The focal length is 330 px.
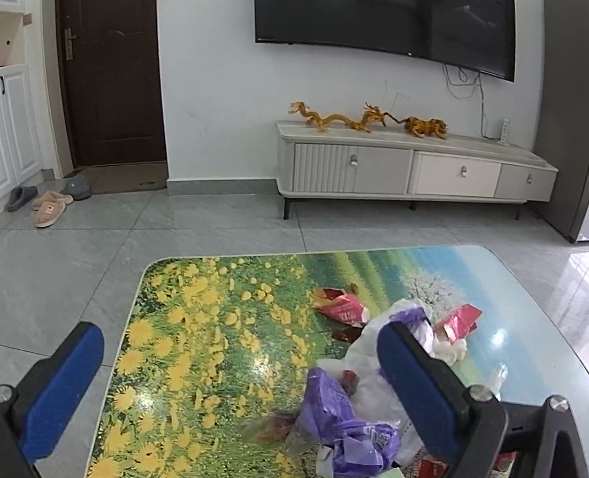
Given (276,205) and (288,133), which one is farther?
(276,205)

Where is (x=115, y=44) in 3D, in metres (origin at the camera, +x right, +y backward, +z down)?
(-1.195, -1.745, -1.374)

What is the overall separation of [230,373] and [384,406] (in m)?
0.153

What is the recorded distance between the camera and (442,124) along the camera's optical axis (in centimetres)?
155.8

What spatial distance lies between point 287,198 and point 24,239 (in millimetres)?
1364

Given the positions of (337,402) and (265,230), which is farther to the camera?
(265,230)

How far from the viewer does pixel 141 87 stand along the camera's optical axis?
1.934 meters

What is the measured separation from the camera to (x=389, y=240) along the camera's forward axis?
146.4cm

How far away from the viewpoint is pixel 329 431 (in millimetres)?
220

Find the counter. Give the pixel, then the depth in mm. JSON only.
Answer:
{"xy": [193, 349], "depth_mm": 326}

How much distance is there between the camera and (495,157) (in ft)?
5.045

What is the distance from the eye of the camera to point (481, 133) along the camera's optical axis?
1763 millimetres

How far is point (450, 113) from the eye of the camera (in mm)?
1680

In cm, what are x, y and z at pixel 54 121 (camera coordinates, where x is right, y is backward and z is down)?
(-168.8, -177.7, -84.8)

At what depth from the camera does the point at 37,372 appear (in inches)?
2.55

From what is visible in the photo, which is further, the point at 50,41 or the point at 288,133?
the point at 50,41

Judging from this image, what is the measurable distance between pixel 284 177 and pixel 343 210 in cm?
38.4

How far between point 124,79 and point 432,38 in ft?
6.550
